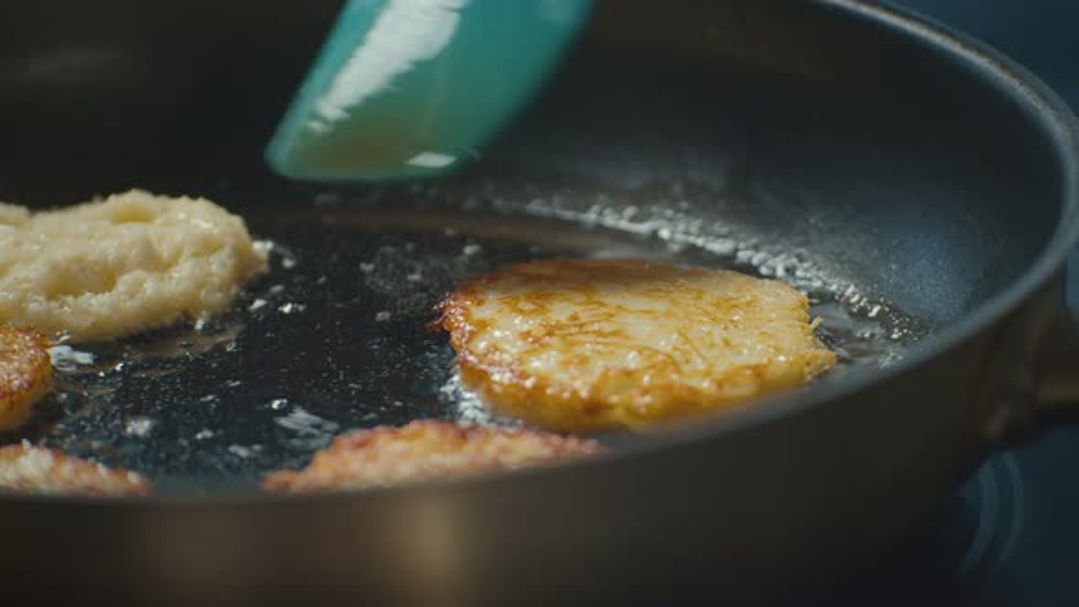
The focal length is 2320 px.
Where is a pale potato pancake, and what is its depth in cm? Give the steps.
Position in the image: (626, 340)
Opposite edges: (450, 340), (834, 355)
Span in pixels = √((834 − 450)² + (355 − 340)²) = 384 px
Real span ≈ 8.5 cm
Depth = focal length × real span / span in pixels = 2320 × 8.5 / 384 = 51.4 cm
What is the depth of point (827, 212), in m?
0.586
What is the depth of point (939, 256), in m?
0.553
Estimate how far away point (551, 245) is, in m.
0.593
